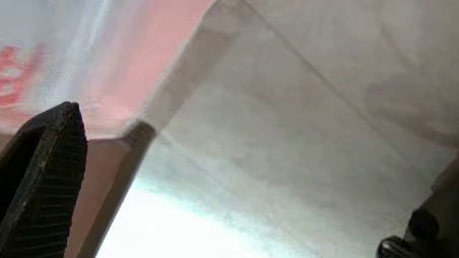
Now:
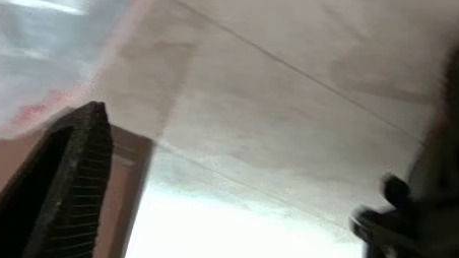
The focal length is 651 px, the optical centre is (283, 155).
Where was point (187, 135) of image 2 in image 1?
[193, 131]
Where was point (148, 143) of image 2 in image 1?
[150, 132]
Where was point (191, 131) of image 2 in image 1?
[198, 128]
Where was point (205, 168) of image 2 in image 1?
[199, 170]
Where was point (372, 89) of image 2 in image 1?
[401, 121]
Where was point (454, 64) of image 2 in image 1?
out of view
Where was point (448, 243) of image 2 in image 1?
out of view
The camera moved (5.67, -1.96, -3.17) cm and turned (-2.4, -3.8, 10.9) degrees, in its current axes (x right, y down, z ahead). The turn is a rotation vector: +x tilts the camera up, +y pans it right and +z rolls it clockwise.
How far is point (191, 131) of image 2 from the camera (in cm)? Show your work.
Match in image 1: (198, 128)
Lens distortion: small
Corrected for the turn = (198, 128) rotated by (2.4, 3.8, -10.9) degrees = (235, 113)
Parallax in x = 235 - 191 = 44 px
Pixels from centre = 235 - 283 = -48 px
Depth = (focal length · move right - pixels from centre · move ahead) / parallax = (651 · 5.67 - (-48) · (-3.17)) / 44 = (3691.17 - 152.16) / 44 = 3539.01 / 44 = 80.4 cm
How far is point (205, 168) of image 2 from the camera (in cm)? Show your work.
Match in image 1: (199, 170)
Lens distortion: small
Corrected for the turn = (199, 170) rotated by (2.4, 3.8, -10.9) degrees = (244, 154)
Parallax in x = 244 - 205 = 39 px
Pixels from centre = 244 - 283 = -39 px
Depth = (focal length · move right - pixels from centre · move ahead) / parallax = (651 · 5.67 - (-39) · (-3.17)) / 39 = (3691.17 - 123.63) / 39 = 3567.54 / 39 = 91.5 cm
